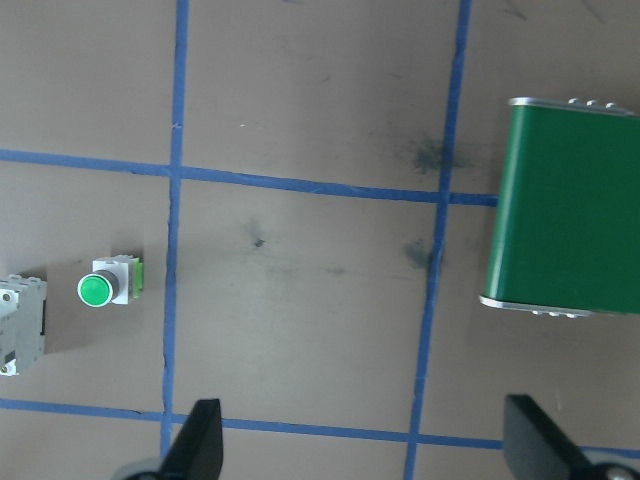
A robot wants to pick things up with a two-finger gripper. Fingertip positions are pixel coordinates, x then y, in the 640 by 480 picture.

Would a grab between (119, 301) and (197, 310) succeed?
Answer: No

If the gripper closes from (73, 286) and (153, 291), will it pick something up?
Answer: Yes

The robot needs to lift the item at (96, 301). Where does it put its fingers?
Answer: [[73, 276], [151, 286]]

